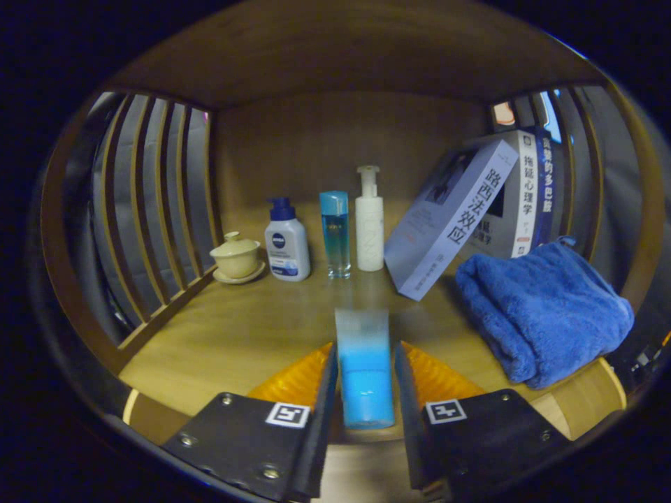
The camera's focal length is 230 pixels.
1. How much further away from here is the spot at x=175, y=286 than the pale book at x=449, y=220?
45 millimetres
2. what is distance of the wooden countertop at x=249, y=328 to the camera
243 millimetres
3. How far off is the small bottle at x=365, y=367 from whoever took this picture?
120 millimetres
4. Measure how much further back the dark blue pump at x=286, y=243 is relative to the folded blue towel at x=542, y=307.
213 millimetres
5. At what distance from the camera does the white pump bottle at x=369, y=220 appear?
354 millimetres
